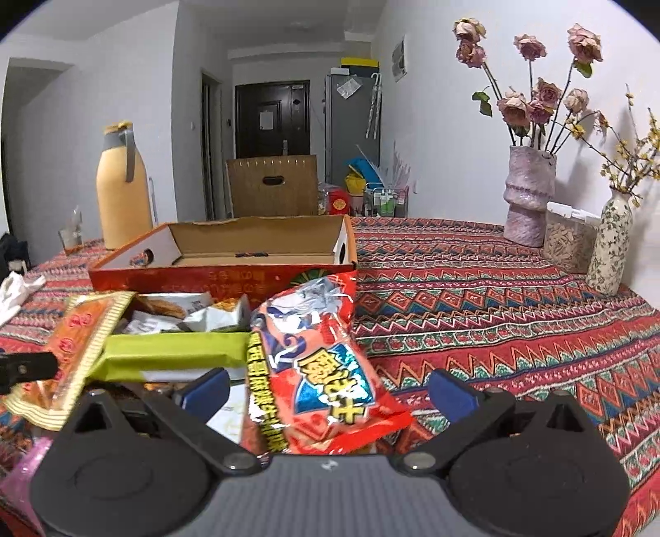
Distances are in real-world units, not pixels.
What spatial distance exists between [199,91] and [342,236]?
352.2cm

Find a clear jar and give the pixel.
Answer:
(567, 244)

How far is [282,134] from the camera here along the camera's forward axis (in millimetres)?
4270

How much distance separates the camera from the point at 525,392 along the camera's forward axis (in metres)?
0.21

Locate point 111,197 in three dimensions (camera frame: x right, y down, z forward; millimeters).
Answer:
(-510, -234, 550)

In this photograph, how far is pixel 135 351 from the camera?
187mm

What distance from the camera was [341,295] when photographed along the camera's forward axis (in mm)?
232

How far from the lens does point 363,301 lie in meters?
0.37

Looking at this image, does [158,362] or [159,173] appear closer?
[158,362]

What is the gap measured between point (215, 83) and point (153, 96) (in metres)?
1.46

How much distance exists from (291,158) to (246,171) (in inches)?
8.10

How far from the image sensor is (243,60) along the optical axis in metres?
3.54

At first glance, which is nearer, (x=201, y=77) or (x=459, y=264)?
(x=459, y=264)

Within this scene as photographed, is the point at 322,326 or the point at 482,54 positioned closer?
the point at 322,326

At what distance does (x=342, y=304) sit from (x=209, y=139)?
13.136 feet

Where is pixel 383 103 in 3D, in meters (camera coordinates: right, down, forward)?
(0.511, -1.913, 2.556)

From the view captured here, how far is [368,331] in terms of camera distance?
12.16 inches

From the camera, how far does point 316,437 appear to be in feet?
0.51
